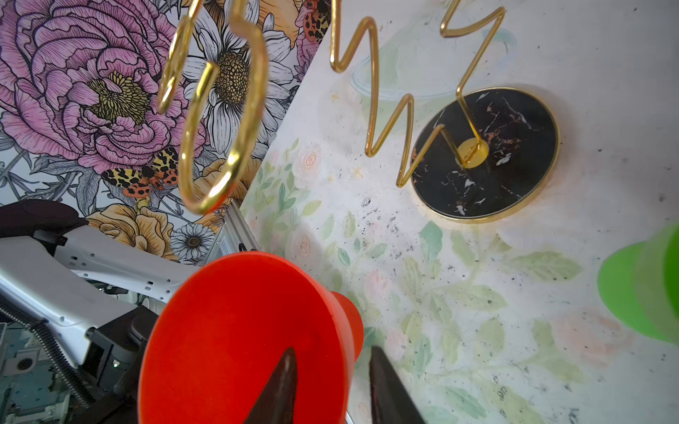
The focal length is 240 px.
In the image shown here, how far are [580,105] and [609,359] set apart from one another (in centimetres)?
22.8

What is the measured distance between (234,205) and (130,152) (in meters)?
0.259

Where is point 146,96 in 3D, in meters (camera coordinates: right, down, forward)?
(-0.387, -0.251, 0.495)

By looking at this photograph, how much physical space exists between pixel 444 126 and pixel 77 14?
0.611 metres

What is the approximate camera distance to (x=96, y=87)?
44.9 centimetres

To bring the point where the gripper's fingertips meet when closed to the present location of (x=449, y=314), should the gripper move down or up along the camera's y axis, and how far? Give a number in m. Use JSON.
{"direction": "down", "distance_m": 0.052}

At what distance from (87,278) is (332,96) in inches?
19.88

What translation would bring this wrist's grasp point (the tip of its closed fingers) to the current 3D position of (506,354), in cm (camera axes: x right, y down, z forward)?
(18.3, 7.7, 15.3)

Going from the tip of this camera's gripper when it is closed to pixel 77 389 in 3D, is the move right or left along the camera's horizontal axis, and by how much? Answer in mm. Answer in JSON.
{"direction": "left", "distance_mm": 292}

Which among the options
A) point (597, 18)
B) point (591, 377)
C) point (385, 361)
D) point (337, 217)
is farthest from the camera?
point (337, 217)

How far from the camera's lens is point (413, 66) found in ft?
1.276

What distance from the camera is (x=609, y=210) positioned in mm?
219

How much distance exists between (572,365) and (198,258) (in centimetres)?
85.6

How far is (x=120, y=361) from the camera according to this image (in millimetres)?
255

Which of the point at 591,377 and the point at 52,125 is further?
the point at 52,125

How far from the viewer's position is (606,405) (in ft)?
0.656

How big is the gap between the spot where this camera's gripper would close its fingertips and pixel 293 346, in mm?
61

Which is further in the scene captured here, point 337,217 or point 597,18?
point 337,217

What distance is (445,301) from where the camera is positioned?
0.294 m

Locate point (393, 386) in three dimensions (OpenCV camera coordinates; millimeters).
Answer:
(18, 46, 71)

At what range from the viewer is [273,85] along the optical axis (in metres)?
0.622

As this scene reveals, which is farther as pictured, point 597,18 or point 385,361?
point 597,18

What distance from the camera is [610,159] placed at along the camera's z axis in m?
0.225

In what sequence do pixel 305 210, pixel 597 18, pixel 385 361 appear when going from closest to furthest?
1. pixel 385 361
2. pixel 597 18
3. pixel 305 210

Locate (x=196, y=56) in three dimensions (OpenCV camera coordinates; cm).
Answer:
(-28.9, -33.6, 50.5)

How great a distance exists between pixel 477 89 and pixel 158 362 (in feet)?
1.342

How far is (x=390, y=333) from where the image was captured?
333 mm
